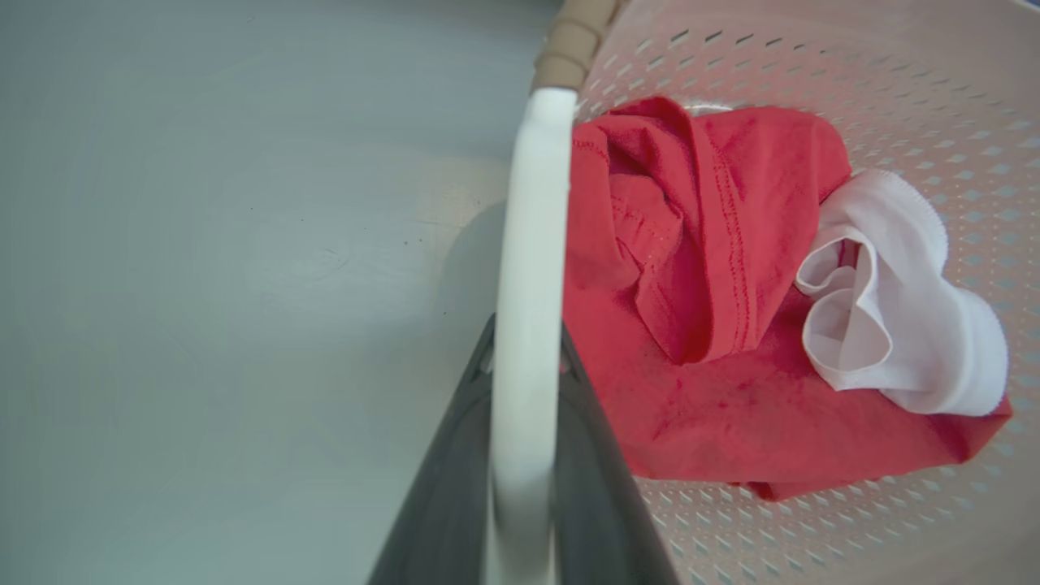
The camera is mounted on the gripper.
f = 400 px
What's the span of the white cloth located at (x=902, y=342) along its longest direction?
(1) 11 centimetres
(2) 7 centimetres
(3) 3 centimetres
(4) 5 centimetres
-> (1)
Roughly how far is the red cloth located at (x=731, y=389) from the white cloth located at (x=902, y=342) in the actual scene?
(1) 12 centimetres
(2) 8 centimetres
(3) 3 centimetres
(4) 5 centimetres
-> (2)
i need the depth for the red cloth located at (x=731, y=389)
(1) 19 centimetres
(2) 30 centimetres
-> (1)
